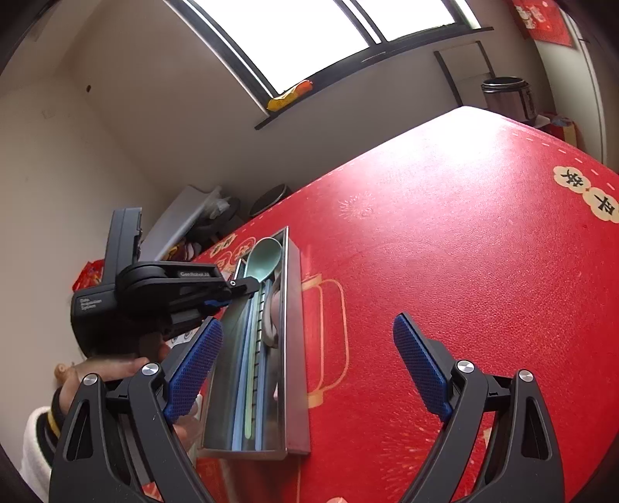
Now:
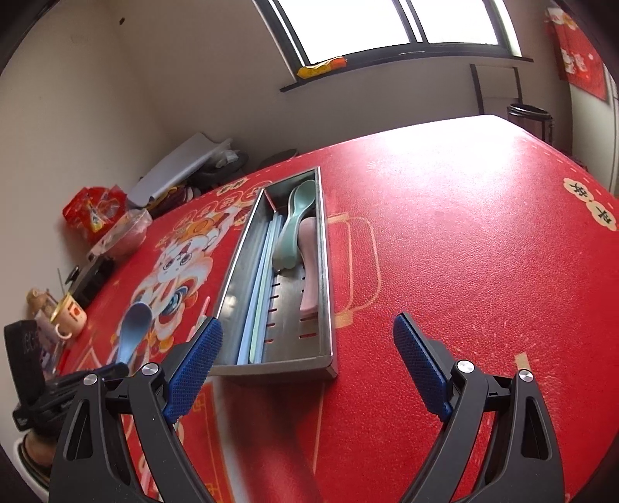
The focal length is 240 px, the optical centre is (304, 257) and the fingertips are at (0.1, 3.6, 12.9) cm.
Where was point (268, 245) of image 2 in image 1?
[252, 316]
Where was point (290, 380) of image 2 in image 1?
[271, 456]
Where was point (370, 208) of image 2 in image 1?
[341, 266]
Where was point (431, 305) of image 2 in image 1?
[398, 382]
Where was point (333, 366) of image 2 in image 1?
[299, 449]
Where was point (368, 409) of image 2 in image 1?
[336, 481]
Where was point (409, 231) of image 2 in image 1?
[379, 291]
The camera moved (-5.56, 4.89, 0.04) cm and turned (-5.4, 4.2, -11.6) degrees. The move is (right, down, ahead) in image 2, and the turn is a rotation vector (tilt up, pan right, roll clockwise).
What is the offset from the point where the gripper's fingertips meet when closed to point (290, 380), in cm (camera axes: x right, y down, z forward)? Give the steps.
Same point in image 1: (271, 456)
Lens distortion: too large to triangulate
Estimated depth ≈ 14.8 cm
Right of the camera ≈ -0.9 cm
Down from the camera ≈ 8.3 cm
From the fingertips = (right, down, depth) − fingertips = (-0.9, 8.3, 14.8) − (0.1, 3.6, 12.9) = (-1.0, 4.7, 1.9) cm
Between the fingers? no
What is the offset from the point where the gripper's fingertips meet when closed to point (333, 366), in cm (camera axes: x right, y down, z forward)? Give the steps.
Same point in image 1: (299, 449)
Lens distortion: too large to triangulate
Estimated depth ≈ 13.7 cm
Right of the camera ≈ 1.8 cm
Down from the camera ≈ 6.7 cm
From the fingertips = (right, down, depth) − fingertips = (1.8, 6.7, 13.7) − (0.1, 3.6, 12.9) = (1.7, 3.1, 0.8) cm
Between the fingers? no
